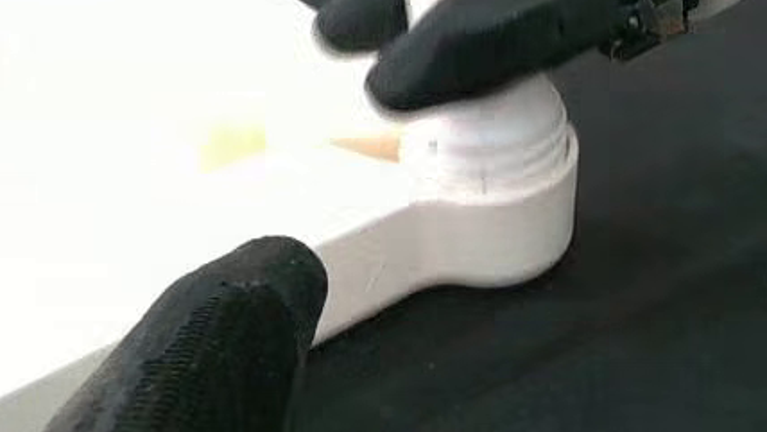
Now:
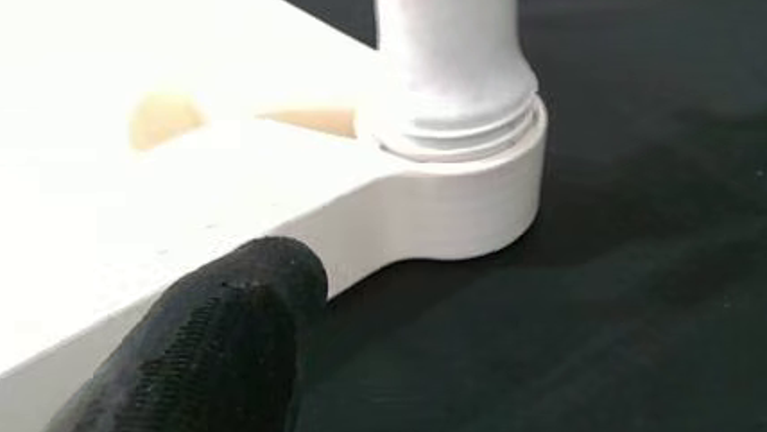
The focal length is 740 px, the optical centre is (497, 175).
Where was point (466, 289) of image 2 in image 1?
[509, 306]
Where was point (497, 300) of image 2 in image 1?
[537, 318]
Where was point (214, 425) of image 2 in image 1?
on the gripper
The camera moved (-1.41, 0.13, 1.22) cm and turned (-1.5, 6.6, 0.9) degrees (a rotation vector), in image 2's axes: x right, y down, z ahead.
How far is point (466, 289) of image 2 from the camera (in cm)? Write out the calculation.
Match in image 1: (509, 306)
Lens distortion: small
Corrected for the turn = (509, 306) rotated by (1.5, -6.6, -0.9) degrees = (426, 287)
Shift in x = 426 - 466 = -40 px
Pixels from centre = 426 - 497 = -71 px
Depth = (focal length * move right - pixels from centre * move ahead) / shift = (740 * (-1.41) - (-71) * 1.22) / (-40) = (-1043.4 - (-86.62)) / (-40) = -956.78 / (-40) = 23.9 cm
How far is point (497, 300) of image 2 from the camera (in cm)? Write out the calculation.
Match in image 1: (537, 318)
Lens distortion: small
Corrected for the turn = (537, 318) rotated by (1.5, -6.6, -0.9) degrees = (454, 298)
Shift in x = 454 - 497 = -43 px
Pixels from centre = 454 - 497 = -43 px
Depth = (focal length * move right - pixels from centre * move ahead) / shift = (740 * (-1.41) - (-43) * 1.22) / (-43) = (-1043.4 - (-52.46)) / (-43) = -990.94 / (-43) = 23.0 cm
